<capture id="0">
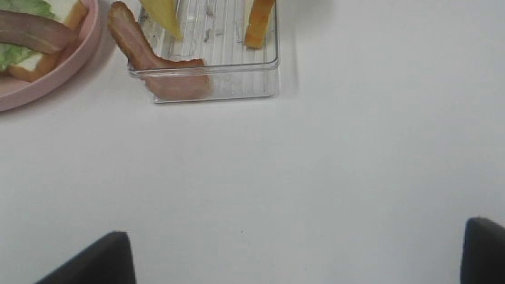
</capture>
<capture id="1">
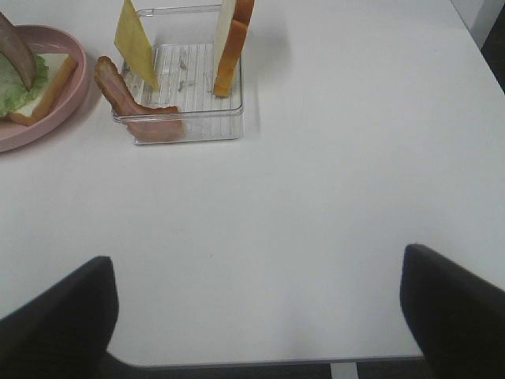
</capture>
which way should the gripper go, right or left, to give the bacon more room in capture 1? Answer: right
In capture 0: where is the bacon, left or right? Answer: left
